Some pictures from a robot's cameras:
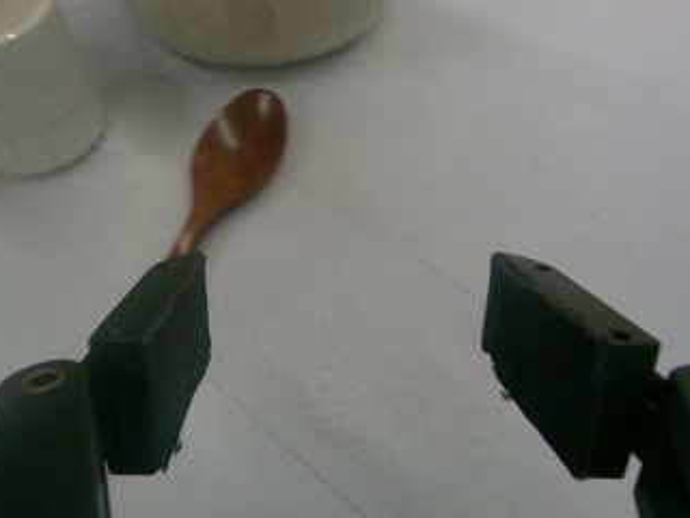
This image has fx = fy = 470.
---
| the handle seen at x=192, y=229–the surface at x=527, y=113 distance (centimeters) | 18.4 |
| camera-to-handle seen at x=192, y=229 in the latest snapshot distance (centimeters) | 19.6 |
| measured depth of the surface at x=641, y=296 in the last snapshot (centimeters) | 20.0 |
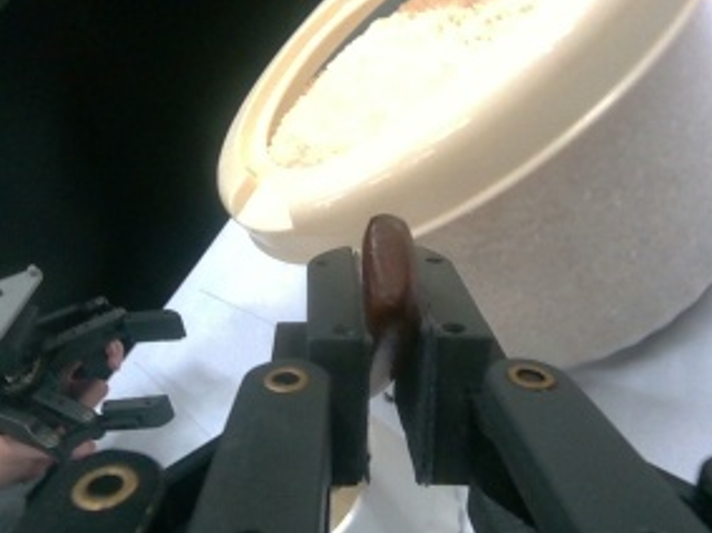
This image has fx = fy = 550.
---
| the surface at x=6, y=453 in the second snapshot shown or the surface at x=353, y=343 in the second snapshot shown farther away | surface at x=6, y=453 in the second snapshot shown |
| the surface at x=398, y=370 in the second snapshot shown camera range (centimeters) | 9.3 |
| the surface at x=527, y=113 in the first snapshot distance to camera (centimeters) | 25.6 |
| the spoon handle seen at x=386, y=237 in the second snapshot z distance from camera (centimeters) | 9.5 |
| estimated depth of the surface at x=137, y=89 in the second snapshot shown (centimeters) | 111.0 |
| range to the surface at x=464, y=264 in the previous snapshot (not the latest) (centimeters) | 20.3 |
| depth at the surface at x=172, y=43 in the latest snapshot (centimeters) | 114.2 |
